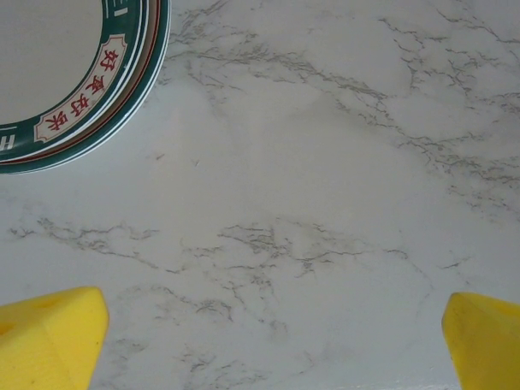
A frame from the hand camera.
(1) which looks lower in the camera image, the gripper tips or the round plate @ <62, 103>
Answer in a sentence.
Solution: The gripper tips are lower in the camera image.
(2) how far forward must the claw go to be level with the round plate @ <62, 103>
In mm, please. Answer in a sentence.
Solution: The forward offset of the round plate @ <62, 103> from the gripper's fingertips along the gripper's axis is 129 mm.
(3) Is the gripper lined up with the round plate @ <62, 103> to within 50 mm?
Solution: No.
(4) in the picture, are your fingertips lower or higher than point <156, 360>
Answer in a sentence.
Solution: In the picture, the fingertips appear higher than point <156, 360>.
